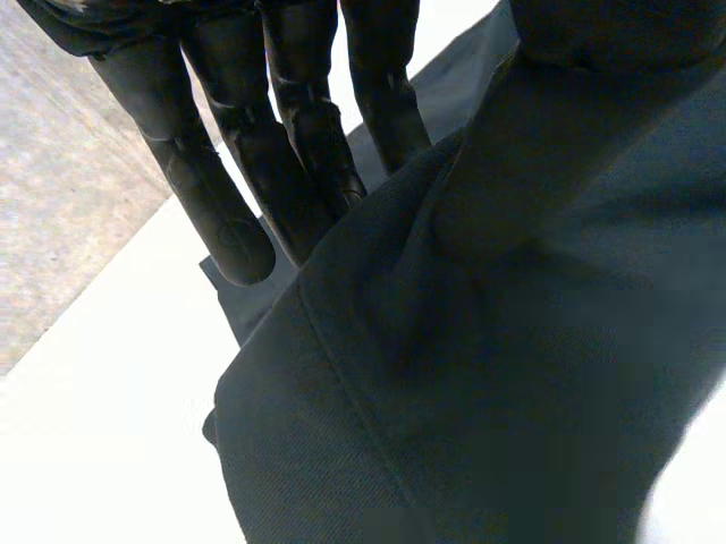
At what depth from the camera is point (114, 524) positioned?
33.1 centimetres

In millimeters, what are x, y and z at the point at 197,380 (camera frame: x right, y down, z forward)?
(-142, 89, 379)

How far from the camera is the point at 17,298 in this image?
0.512m

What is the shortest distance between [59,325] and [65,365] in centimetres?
7.7

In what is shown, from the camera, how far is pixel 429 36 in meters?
0.515

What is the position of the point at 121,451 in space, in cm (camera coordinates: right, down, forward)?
(-20.2, 14.7, 36.9)

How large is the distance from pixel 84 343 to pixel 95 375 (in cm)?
6.1

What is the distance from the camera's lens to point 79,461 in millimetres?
381

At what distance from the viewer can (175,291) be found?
0.463 m

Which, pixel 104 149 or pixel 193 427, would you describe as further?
pixel 104 149

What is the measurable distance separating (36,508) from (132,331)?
0.166 meters

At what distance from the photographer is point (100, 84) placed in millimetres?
527

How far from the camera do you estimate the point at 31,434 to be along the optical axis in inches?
16.77

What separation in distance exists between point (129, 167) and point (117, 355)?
10.08 inches

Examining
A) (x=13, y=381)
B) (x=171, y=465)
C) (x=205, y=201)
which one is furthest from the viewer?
(x=13, y=381)

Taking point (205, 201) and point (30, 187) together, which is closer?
point (205, 201)

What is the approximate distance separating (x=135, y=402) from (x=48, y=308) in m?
0.237

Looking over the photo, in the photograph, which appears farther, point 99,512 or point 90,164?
point 90,164

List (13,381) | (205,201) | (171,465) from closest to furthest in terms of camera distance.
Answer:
(205,201) → (171,465) → (13,381)

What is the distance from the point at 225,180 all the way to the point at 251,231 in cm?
1.7

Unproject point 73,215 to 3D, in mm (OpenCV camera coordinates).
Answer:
(-352, -73, 534)

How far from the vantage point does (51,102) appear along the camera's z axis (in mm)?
500

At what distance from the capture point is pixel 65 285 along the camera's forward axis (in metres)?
0.541
